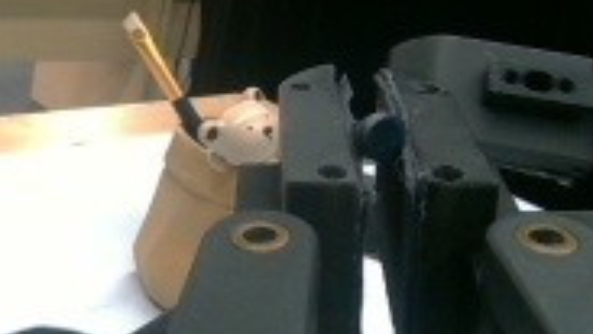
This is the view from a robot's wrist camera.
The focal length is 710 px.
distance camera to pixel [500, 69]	14.3 cm
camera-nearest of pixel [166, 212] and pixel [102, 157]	pixel [166, 212]
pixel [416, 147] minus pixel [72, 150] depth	-36.1 cm
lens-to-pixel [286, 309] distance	6.5 cm
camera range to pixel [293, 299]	6.6 cm
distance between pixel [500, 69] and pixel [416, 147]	6.1 cm
